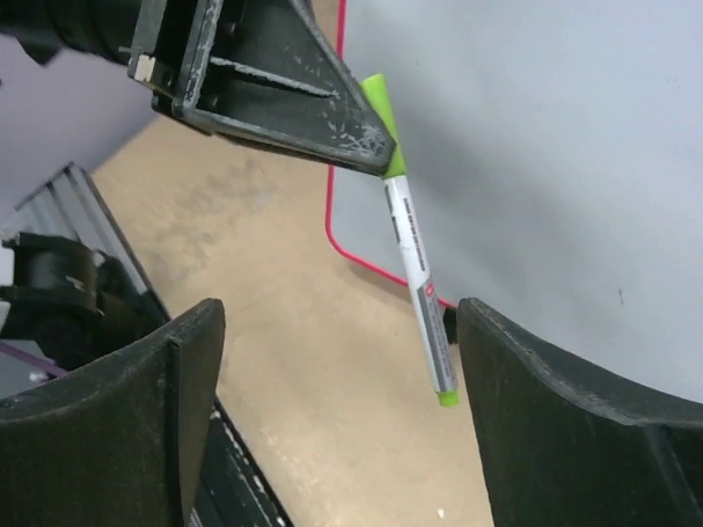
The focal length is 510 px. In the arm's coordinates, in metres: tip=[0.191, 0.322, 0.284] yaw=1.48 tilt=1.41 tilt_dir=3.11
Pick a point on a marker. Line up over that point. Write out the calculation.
Marker: pixel (372, 86)
Spot straight below the gripper: (462, 443)
Offset right in the picture ≈ 0.009 m (measured parallel to the ground, though from here the point appears left of the landing spot)
Offset up in the picture ≈ 0.099 m
Picture right, in the arm's axes = (cos(yaw), sin(yaw)) = (cos(1.48), sin(1.48)) = (0.091, 0.996)
Picture up, in the arm's axes = (-sin(yaw), cos(yaw)) = (-0.996, 0.091)
Move = offset right × picture right + offset up × picture up = 0.009 × (0.091, 0.996) + 0.099 × (-0.996, 0.091) = (-0.098, 0.018) m
New position = tip + move = (0.191, 0.322) + (-0.098, 0.018) = (0.093, 0.340) m
Length of the move = √((-0.098)² + 0.018²) = 0.100 m
Lined up before moving (within 0.02 m)? 0.100 ≥ 0.02, so no
